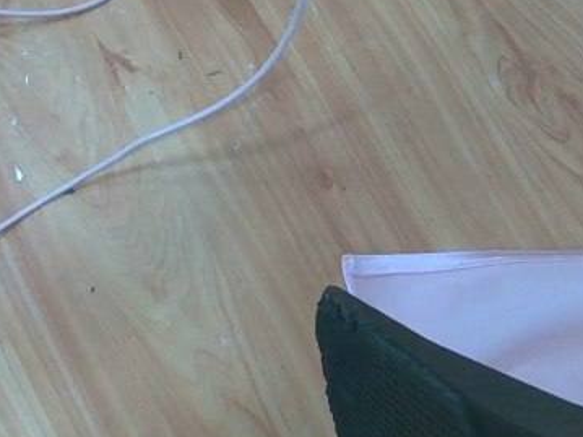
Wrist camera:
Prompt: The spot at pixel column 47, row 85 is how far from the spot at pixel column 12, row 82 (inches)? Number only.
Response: 0.7

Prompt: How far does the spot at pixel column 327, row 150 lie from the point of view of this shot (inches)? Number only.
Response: 12.9

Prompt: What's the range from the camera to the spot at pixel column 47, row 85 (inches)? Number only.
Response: 12.5

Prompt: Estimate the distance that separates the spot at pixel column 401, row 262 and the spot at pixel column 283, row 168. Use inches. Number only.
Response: 2.6

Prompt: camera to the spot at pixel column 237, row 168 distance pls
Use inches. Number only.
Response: 12.6

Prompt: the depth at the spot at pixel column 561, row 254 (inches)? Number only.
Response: 13.1

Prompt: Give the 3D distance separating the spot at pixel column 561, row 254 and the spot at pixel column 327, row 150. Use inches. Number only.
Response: 4.2

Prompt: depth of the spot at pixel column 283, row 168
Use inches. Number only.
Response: 12.7

